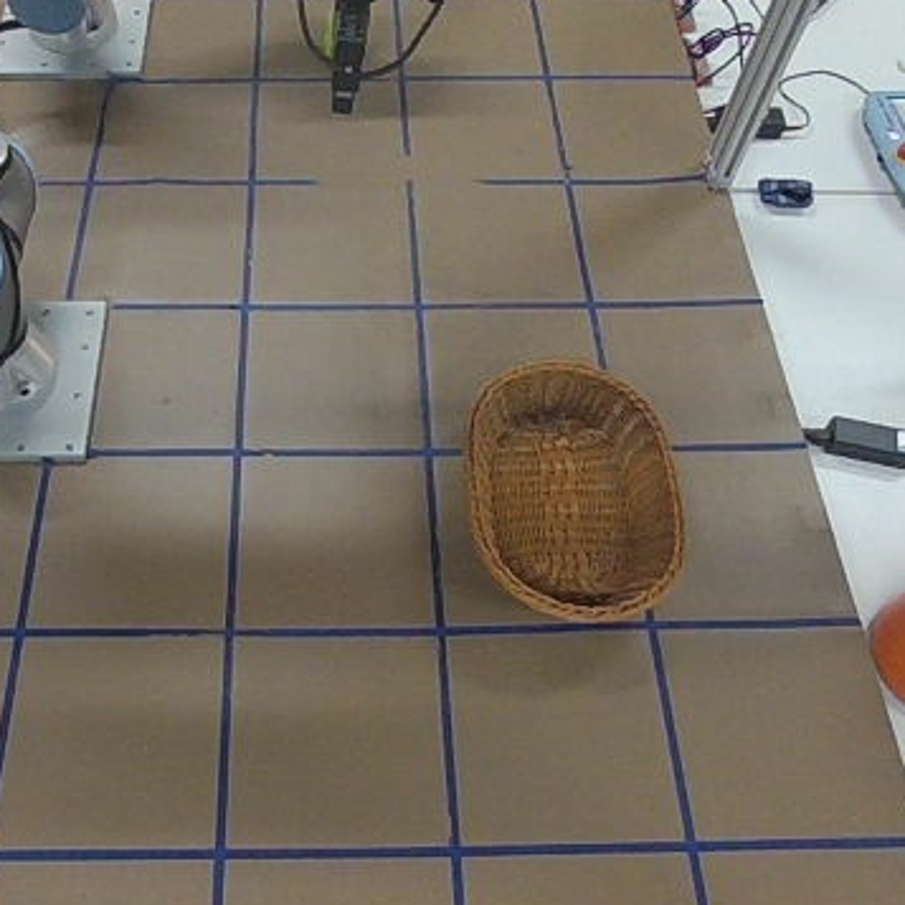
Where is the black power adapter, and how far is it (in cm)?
(840, 434), 126.1 cm
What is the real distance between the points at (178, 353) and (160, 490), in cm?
21.3
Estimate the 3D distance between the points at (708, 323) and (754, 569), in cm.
37.0
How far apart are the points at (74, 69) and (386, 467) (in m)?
0.909
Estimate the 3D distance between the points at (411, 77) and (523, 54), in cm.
19.6
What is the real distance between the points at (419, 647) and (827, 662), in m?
0.452
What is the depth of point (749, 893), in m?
0.925
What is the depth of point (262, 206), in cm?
139.8
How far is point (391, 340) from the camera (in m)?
1.273
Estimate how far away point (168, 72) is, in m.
1.556
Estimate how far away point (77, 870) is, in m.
0.940
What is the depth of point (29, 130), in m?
1.473
